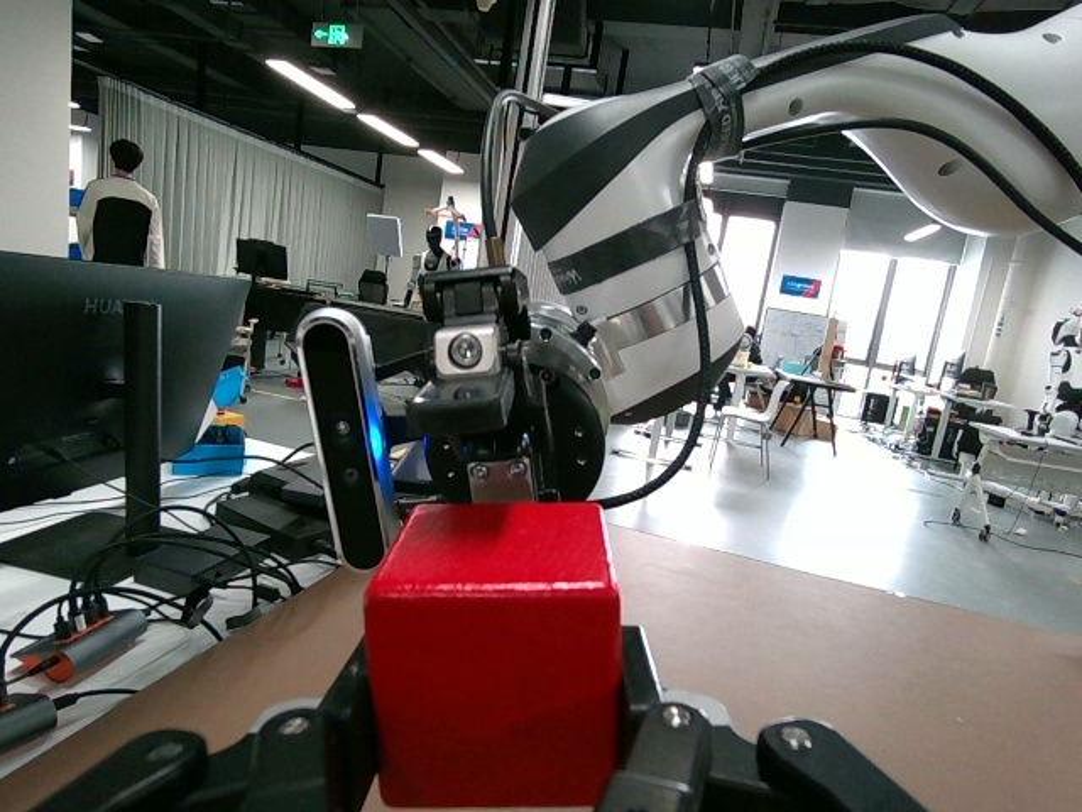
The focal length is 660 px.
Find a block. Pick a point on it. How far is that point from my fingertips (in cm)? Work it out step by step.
Where the fingertips would meet: pixel (505, 661), depth ≈ 16.4 cm
Block: pixel (494, 650), depth ≈ 12.6 cm
Ahead = object depth − fingertip depth = 12.6 − 16.4 = -3.8 cm
Right of the fingertips ≈ 0.0 cm
Down from the fingertips ≈ -1.7 cm
Distance = √(ahead² + right² + down²) = √((-3.8)² + 0.0² + (-1.7)²) = 4.2 cm
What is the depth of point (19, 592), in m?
0.73
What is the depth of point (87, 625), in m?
0.65
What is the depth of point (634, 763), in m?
0.10
